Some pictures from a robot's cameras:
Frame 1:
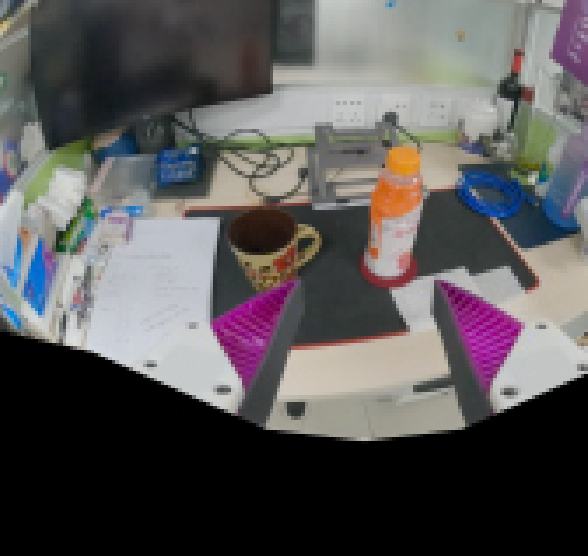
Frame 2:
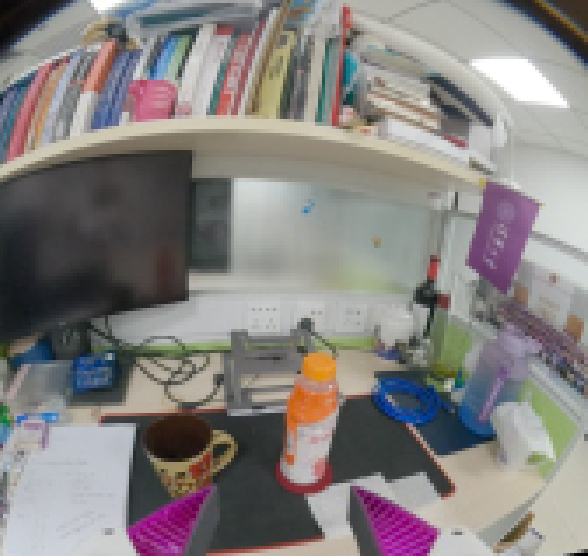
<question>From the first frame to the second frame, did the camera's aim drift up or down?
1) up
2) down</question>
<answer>1</answer>
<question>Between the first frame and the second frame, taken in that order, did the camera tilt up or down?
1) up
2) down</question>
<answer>1</answer>
